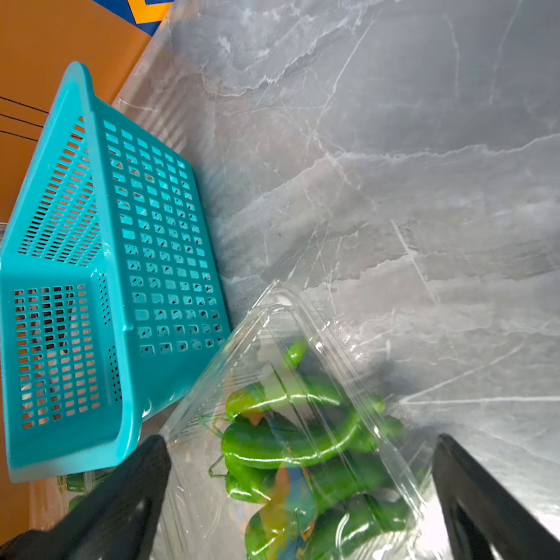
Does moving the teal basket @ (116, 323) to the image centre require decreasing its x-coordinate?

no

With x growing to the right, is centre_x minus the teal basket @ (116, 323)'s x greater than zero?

yes

